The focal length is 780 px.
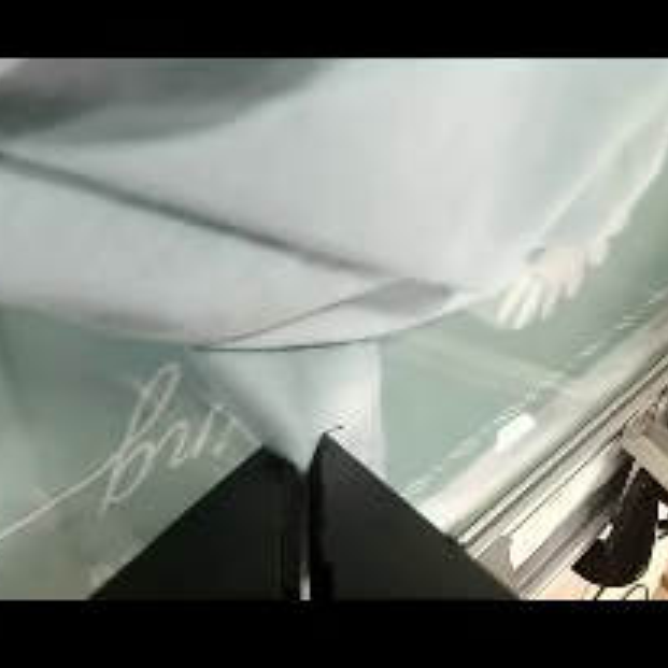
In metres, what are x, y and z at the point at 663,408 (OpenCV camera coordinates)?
(0.221, 0.050, 0.527)

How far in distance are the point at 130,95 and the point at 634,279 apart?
0.33 m

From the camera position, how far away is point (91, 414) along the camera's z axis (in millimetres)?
187

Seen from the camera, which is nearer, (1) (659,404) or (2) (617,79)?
(2) (617,79)

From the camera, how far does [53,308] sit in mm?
161

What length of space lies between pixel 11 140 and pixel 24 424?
6.7 centimetres

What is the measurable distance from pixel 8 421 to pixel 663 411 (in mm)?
464

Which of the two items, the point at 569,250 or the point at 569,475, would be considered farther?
the point at 569,475

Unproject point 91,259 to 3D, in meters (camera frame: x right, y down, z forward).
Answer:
(-0.049, -0.015, 0.157)

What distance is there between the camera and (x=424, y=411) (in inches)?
12.38

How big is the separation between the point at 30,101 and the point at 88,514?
112 mm

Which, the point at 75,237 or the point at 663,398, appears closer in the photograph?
the point at 75,237

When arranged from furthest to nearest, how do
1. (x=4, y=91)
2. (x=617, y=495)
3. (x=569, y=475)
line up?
(x=617, y=495) > (x=569, y=475) > (x=4, y=91)

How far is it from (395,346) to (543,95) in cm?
9.8

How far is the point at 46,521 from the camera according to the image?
193mm

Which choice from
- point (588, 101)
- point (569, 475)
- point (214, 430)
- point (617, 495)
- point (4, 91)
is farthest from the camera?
point (617, 495)

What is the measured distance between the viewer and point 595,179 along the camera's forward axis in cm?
32.0

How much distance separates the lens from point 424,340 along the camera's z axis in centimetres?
28.6

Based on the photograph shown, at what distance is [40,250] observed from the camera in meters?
0.15

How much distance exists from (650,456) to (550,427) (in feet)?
0.32

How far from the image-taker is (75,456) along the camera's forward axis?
7.47 inches

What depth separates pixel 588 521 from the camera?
1.977ft

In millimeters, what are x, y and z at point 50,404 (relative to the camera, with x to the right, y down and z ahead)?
(-65, 16, 176)
